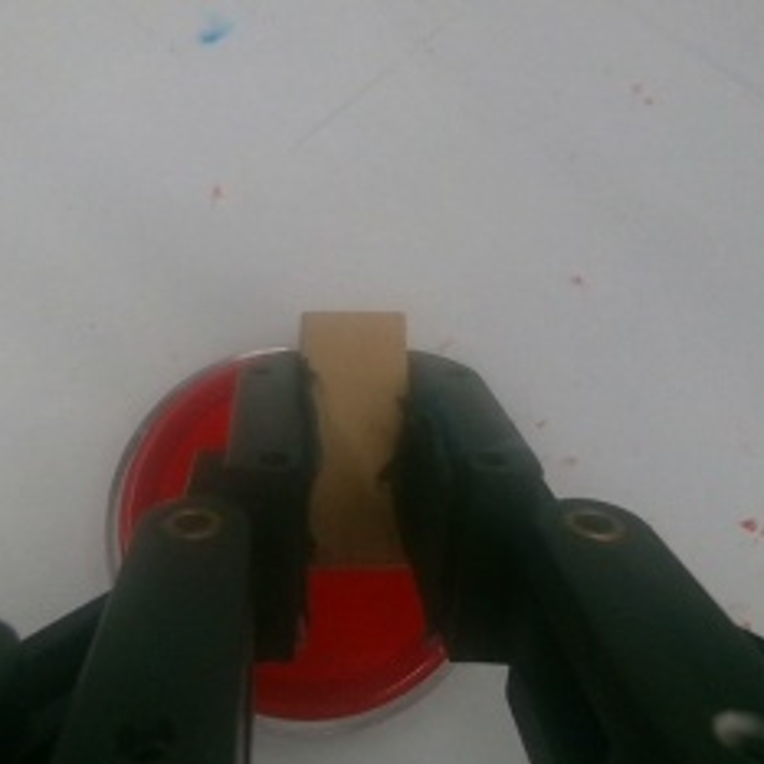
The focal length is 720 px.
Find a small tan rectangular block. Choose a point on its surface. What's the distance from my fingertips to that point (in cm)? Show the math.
Where the fingertips would meet: pixel (350, 434), depth ~ 11.2 cm
Small tan rectangular block: pixel (349, 339), depth ~ 10.8 cm
Forward = object depth - fingertip depth = 10.8 - 11.2 = -0.4 cm
Right of the fingertips ~ 0.0 cm
Down from the fingertips ~ -1.5 cm
Distance = sqrt(forward**2 + right**2 + down**2) = sqrt((-0.4)**2 + 0.0**2 + (-1.5)**2) = 1.6 cm
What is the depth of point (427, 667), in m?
0.136
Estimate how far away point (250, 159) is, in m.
0.199
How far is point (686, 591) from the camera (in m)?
0.063
